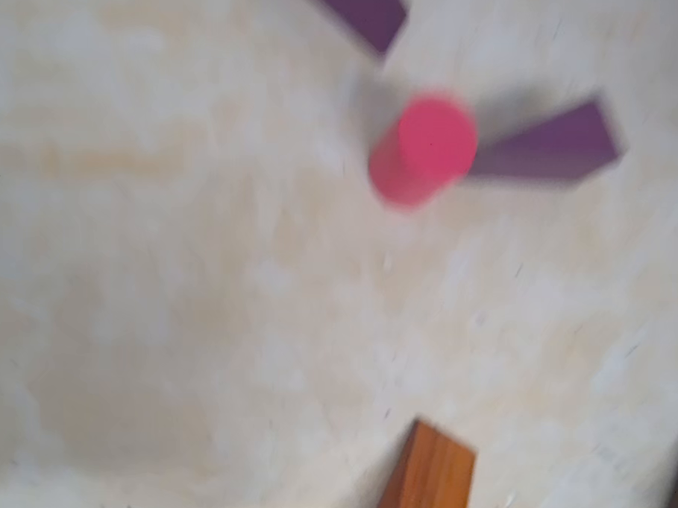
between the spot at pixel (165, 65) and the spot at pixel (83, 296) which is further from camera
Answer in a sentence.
Of the spot at pixel (165, 65) and the spot at pixel (83, 296), the one sitting further away is the spot at pixel (165, 65).
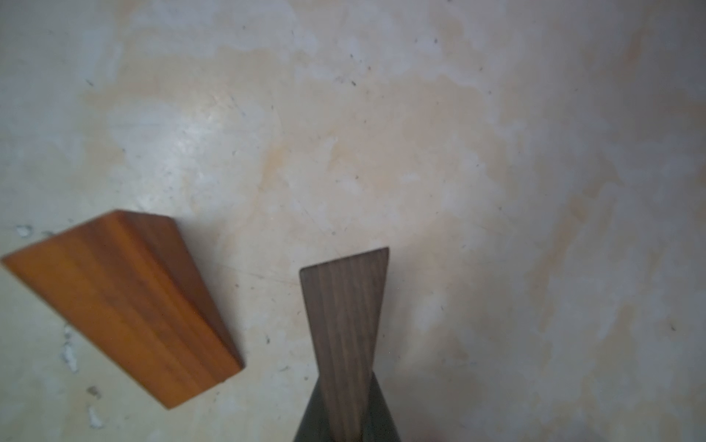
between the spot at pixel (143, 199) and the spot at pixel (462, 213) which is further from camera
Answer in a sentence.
Of the spot at pixel (143, 199) and the spot at pixel (462, 213), the one sitting further away is the spot at pixel (462, 213).
